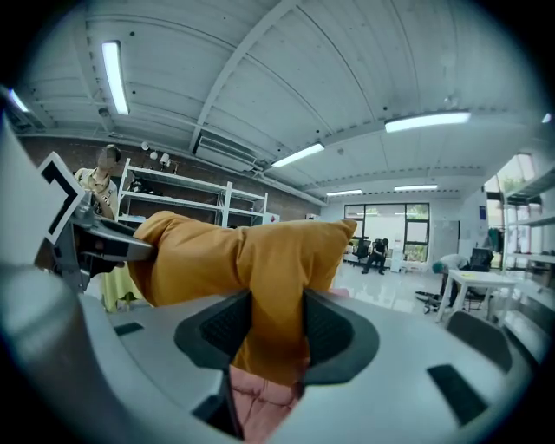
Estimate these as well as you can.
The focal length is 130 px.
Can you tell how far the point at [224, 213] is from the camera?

approximately 8.2 feet

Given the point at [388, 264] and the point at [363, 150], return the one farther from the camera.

the point at [388, 264]

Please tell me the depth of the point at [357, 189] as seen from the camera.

approximately 11.7 feet

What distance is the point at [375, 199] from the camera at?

approximately 12.8 feet

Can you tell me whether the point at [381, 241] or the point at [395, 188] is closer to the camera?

the point at [395, 188]

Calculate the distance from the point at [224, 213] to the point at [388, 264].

approximately 18.0 feet

